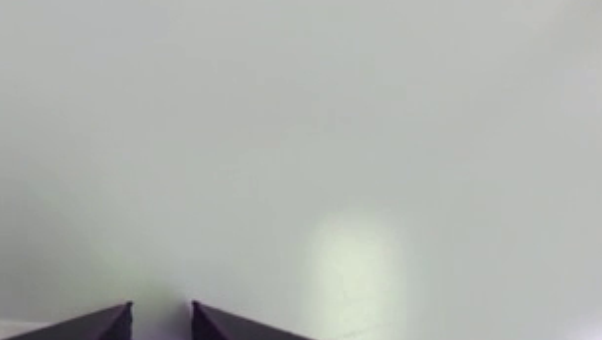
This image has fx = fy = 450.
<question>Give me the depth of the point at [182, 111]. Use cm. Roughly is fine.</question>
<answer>About 13 cm</answer>
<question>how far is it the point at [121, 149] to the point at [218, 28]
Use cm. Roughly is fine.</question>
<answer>About 5 cm</answer>
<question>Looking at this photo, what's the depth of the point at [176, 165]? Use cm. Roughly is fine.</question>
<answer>About 12 cm</answer>
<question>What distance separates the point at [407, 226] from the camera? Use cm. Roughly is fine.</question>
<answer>About 13 cm</answer>
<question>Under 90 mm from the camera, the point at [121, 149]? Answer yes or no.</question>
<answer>No</answer>
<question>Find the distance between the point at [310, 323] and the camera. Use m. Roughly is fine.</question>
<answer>About 0.12 m</answer>
